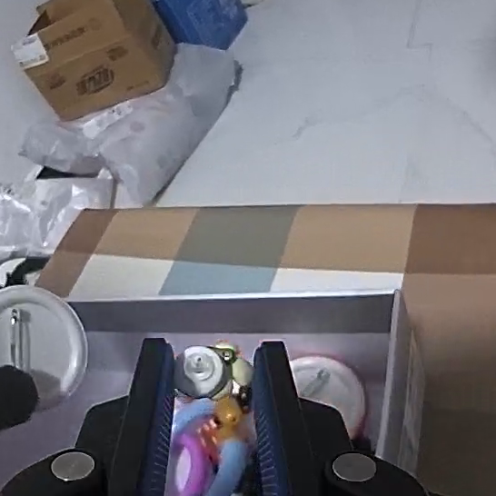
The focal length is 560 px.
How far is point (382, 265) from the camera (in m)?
0.247
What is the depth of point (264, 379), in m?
0.105
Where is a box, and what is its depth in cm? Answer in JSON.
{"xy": [96, 47], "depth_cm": 104.4}
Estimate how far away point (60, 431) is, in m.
0.254
